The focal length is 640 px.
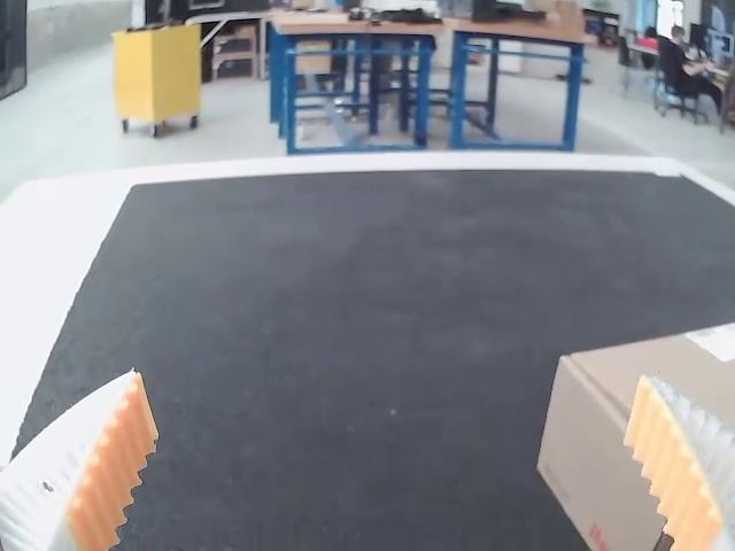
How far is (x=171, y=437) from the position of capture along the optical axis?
0.404 meters

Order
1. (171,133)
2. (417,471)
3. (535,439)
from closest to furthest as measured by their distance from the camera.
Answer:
(417,471)
(535,439)
(171,133)

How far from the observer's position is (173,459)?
1.262 feet

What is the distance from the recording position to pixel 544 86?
5.997m

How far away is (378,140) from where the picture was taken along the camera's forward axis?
341.5cm

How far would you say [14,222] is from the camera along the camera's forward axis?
0.772 m

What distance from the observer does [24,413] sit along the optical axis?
1.324ft

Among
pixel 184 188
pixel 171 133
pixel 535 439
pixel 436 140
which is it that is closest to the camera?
pixel 535 439

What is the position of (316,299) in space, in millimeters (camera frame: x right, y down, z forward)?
(-75, 11, 600)

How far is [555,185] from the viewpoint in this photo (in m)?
0.980

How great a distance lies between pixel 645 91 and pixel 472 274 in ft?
20.736

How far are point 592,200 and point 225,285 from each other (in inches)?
22.72

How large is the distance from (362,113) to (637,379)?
12.809ft

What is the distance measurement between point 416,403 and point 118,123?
15.621 ft

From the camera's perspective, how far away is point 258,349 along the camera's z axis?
1.688ft

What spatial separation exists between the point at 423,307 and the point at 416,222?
0.744ft

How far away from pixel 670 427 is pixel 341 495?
0.295m

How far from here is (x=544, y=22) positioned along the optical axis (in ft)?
9.358

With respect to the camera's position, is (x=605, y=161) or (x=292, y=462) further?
(x=605, y=161)

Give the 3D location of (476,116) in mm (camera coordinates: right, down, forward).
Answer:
(530, -1130, 4049)

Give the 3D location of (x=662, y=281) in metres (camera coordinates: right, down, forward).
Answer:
(0.305, -0.006, 0.670)

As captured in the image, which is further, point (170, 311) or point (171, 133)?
point (171, 133)

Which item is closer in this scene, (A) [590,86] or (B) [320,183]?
(B) [320,183]
